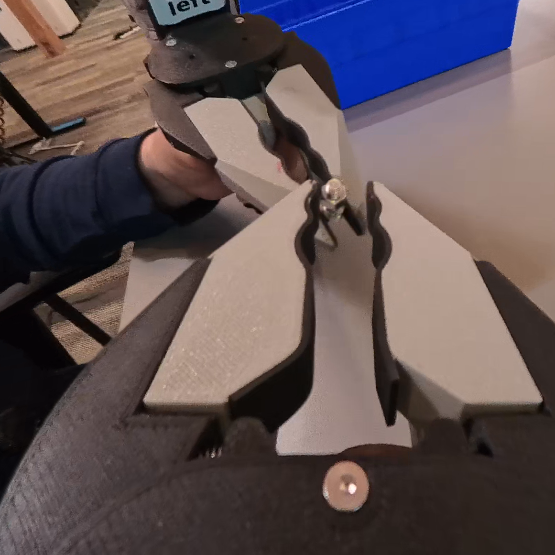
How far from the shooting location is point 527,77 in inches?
12.72

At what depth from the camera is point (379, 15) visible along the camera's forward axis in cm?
31.6

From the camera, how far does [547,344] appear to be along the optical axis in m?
0.07

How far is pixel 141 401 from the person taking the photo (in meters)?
0.07

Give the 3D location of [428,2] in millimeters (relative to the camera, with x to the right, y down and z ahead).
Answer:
(141, -262, 312)

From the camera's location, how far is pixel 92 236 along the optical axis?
1.172 ft

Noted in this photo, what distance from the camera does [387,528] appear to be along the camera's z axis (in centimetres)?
4.9

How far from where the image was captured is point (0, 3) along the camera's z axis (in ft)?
14.70

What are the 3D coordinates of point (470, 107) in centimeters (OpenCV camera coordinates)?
(18.6, -16.5, 32.6)

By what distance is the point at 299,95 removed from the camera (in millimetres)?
180

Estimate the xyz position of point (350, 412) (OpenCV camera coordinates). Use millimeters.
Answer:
(41, 69, 212)

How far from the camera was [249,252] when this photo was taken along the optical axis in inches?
3.93

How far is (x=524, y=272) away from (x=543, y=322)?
0.17 meters
